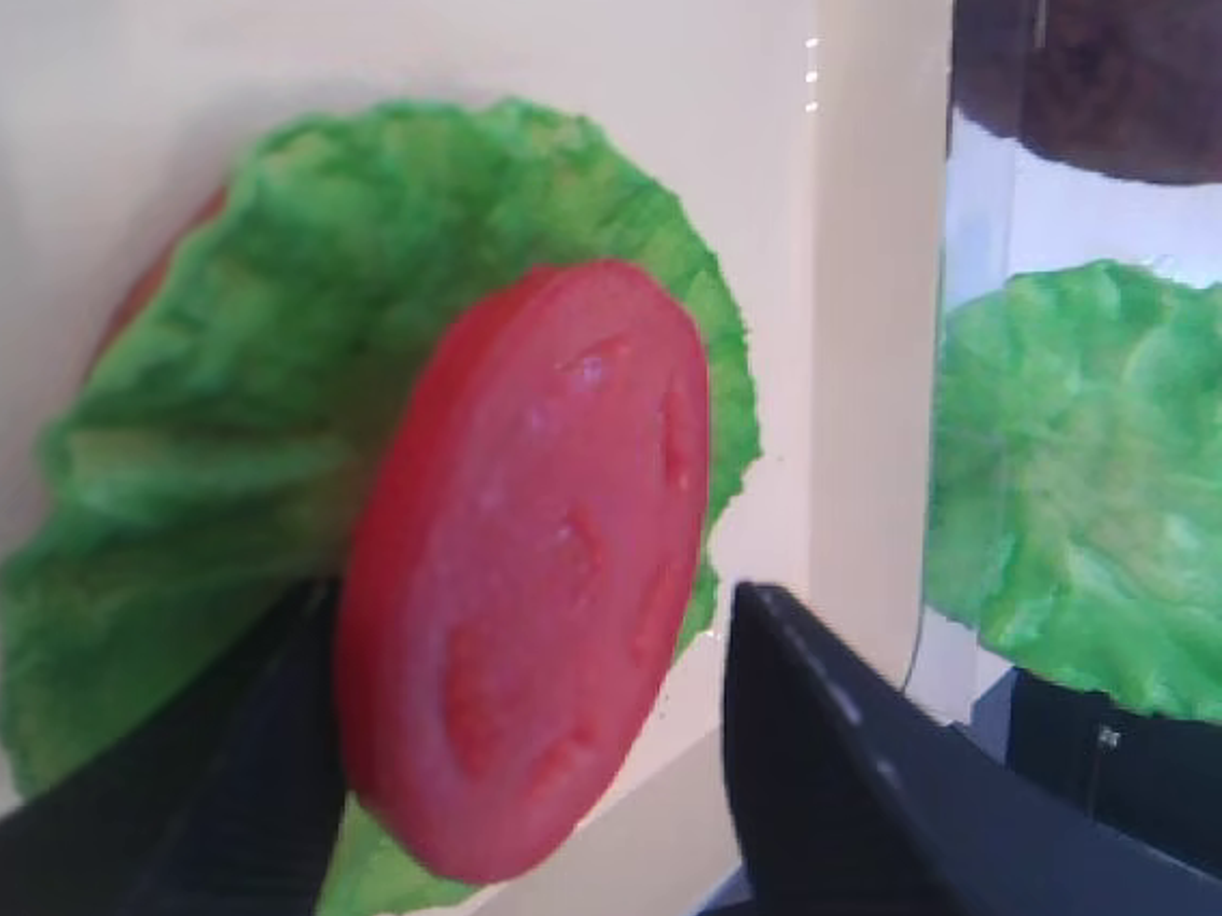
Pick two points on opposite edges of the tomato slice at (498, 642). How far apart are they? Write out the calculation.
Real span ≈ 7.1 cm
Edge pixels: (434, 872), (606, 260)
Apparent span = √((606 - 434)² + (872 - 260)²) = 636 px
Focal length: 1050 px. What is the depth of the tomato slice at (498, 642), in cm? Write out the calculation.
Depth = focal length · real span / apparent span = 1050 · 7.1 / 636 = 11.7 cm
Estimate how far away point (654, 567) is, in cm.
14.3
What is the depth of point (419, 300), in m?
0.13
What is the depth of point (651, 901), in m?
0.21
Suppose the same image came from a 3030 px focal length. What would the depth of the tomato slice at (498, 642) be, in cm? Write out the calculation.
Depth = focal length · real span / apparent span = 3030 · 7.1 / 636 = 33.8 cm
